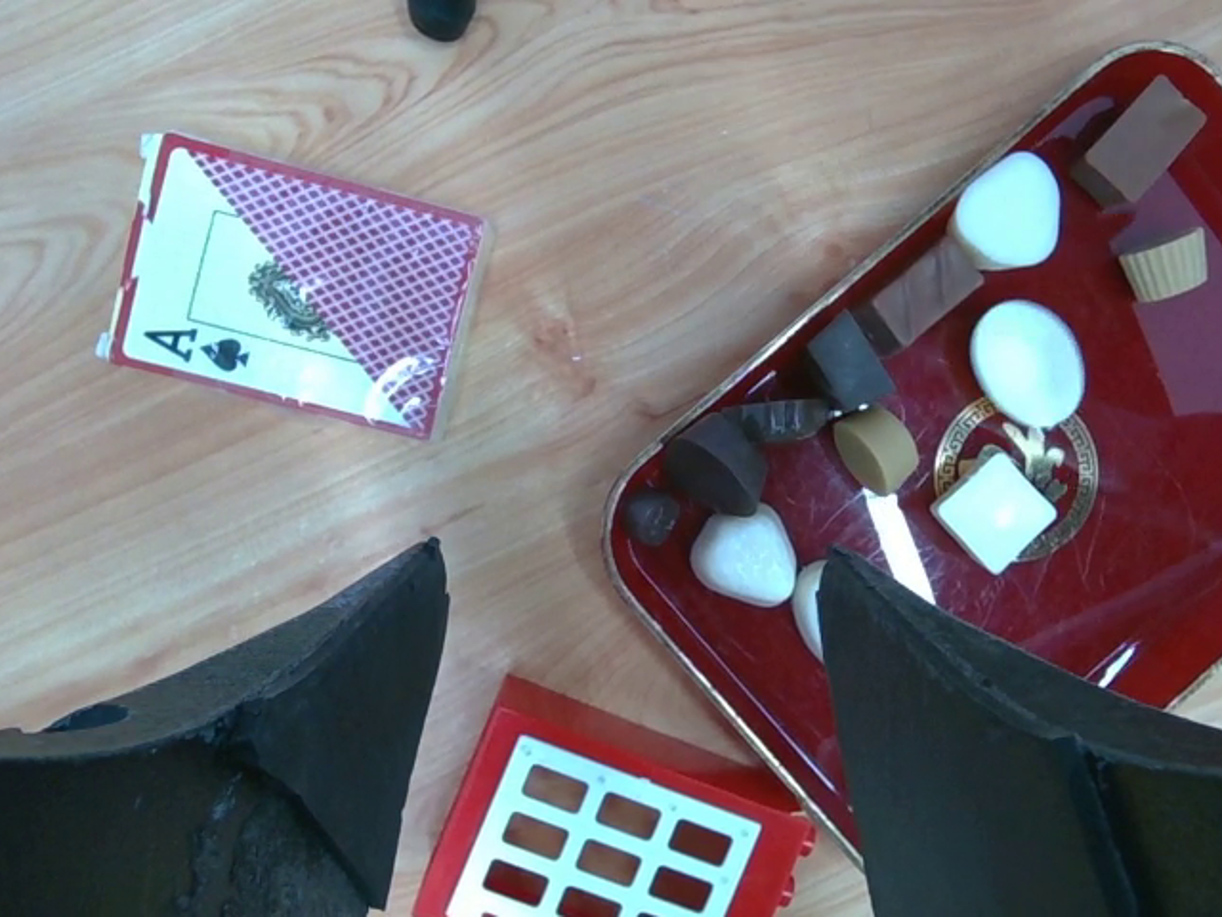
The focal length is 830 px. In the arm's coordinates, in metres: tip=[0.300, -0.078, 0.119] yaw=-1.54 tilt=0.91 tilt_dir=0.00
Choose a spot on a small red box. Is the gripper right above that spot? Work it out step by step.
Small red box: pixel (608, 841)
Where the gripper would land: (615, 529)
Gap right in the image ≈ -0.001 m
Gap up in the image ≈ -0.085 m
Image right, in the arm's axes = (cos(yaw), sin(yaw)) = (cos(-1.54), sin(-1.54)) = (0.031, -1.000)
Image up, in the arm's axes = (-sin(yaw), cos(yaw)) = (1.000, 0.031)
Move = gap right × image right + gap up × image up = -0.001 × (0.031, -1.000) + (-0.085) × (1.000, 0.031) = (-0.085, -0.002) m
New position = tip + move = (0.300, -0.078) + (-0.085, -0.002) = (0.215, -0.080) m
Distance to move = √((-0.085)² + (-0.002)²) = 0.085 m
Lined up (within 0.02 m)? 0.085 ≥ 0.02, so no
